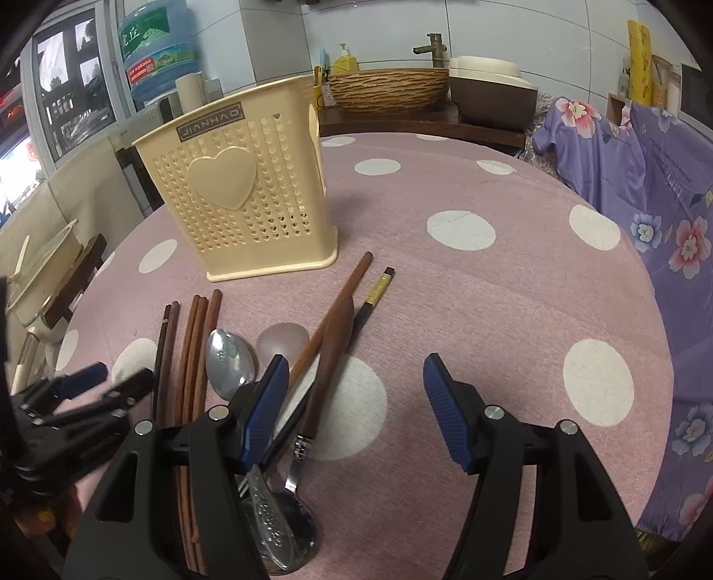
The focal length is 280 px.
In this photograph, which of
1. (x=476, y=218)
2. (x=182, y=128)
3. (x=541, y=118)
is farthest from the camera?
(x=541, y=118)

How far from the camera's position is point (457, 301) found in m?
0.193

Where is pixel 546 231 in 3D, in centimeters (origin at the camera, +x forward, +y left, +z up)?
(23.6, -20.5, 6.1)

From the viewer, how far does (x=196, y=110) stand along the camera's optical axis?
0.424 feet

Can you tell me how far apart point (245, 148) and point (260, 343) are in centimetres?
13.8

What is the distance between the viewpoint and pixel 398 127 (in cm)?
62.0

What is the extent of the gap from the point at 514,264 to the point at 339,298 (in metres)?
0.154

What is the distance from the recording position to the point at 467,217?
266mm

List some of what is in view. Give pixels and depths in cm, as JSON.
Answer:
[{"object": "wooden-handled utensil", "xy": [330, 356], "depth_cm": 16.2}]

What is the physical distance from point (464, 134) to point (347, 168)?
1.290ft

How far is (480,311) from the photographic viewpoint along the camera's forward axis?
183 mm

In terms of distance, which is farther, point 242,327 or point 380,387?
point 242,327

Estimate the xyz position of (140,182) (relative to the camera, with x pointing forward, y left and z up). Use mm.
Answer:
(769, 845, 416)

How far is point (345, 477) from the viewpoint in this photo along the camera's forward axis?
12.0 cm

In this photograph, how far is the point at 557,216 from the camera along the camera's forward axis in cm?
25.2

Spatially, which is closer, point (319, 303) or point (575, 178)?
point (319, 303)

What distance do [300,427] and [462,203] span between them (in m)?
0.276

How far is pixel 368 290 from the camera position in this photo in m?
0.212
